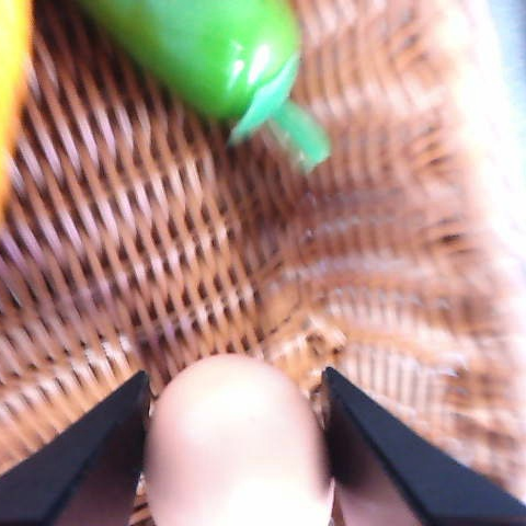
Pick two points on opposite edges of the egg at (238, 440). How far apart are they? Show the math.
Actual size ≈ 3.6 cm
Edge pixels: (147, 440), (323, 440)
Apparent size = 323 - 147 = 176 px
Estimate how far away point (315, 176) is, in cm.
14.4
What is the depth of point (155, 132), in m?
0.15
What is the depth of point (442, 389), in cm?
14.2
